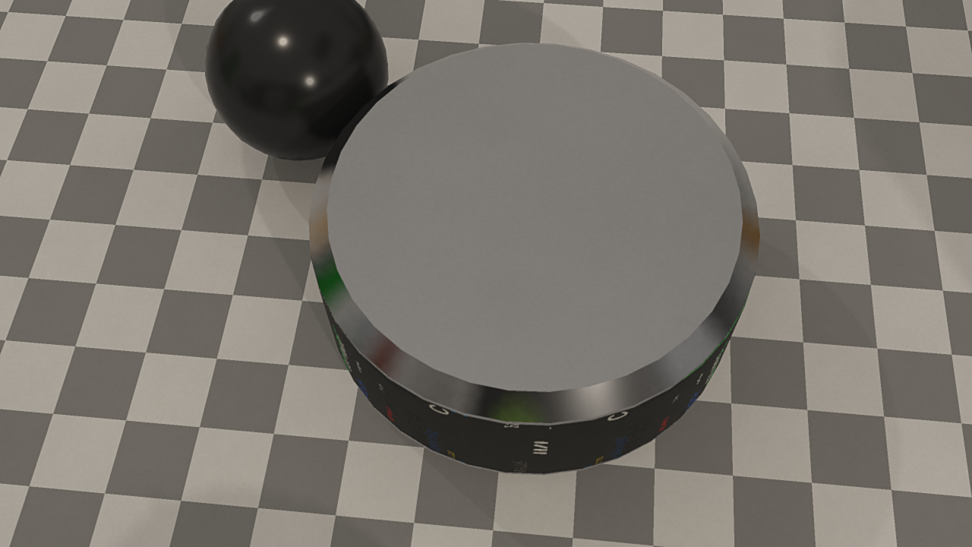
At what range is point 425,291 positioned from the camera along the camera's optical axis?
0.18 m

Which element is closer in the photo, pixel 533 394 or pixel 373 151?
pixel 533 394

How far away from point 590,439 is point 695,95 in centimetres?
10.2

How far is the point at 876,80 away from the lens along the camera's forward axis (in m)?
0.25

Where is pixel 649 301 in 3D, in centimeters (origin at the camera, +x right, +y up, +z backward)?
(2.9, -0.5, -17.9)

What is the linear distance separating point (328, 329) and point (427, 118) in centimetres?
5.0

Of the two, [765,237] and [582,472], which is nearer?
[582,472]

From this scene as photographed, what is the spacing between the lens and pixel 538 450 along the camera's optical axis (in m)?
0.18

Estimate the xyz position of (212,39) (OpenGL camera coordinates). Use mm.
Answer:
(-58, 49, -215)

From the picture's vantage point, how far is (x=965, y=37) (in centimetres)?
25.5

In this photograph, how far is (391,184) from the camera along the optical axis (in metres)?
0.19

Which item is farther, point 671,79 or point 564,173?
point 671,79

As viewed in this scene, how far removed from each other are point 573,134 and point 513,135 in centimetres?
1.2

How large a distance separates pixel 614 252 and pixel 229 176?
99 mm

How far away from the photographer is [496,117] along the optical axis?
0.20 metres

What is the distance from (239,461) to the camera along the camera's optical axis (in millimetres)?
202

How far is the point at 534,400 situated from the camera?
0.17 metres
